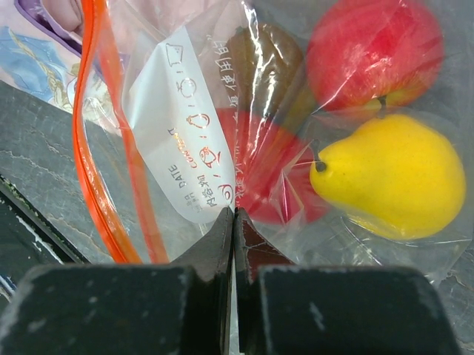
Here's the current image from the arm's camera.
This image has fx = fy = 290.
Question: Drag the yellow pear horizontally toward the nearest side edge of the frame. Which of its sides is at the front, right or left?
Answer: right

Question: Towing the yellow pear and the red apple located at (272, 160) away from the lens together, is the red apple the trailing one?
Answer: no

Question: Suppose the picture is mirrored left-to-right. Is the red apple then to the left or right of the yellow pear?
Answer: right

